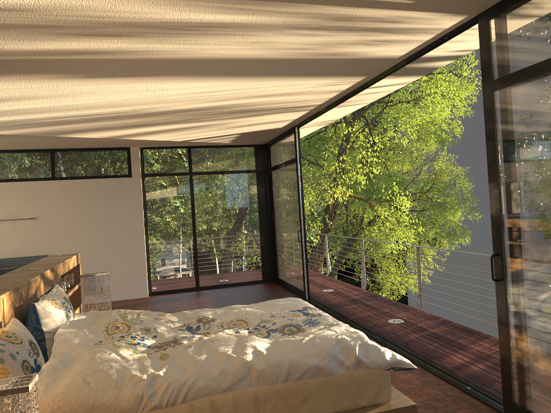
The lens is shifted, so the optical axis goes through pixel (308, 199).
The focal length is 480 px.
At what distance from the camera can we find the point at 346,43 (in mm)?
2975

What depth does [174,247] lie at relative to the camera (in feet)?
26.4

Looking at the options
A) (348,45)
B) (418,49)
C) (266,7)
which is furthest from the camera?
(418,49)

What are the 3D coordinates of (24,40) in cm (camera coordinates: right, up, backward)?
(-113, 64, -189)

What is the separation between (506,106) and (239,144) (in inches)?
229

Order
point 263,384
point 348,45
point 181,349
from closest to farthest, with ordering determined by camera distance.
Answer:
point 263,384 < point 181,349 < point 348,45

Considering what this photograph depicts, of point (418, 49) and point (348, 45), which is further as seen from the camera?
point (418, 49)

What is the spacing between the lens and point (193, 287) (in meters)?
8.13

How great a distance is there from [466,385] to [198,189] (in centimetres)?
588

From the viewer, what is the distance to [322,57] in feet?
10.5

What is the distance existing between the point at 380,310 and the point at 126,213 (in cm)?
444

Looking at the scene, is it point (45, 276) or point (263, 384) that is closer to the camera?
point (263, 384)

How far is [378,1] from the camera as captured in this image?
7.60 feet

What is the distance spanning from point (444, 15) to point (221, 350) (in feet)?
7.57

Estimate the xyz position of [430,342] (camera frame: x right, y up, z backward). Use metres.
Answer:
(1.14, -1.34, -4.45)

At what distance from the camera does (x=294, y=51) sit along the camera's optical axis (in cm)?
291

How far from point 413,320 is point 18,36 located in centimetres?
457

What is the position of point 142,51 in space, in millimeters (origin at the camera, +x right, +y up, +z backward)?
(-809, 723, -2320)

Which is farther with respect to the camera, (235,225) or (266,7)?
(235,225)

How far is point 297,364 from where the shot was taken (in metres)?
2.48

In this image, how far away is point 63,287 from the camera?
4636 mm

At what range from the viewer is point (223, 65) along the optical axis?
2867 millimetres

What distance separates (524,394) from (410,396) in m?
0.79
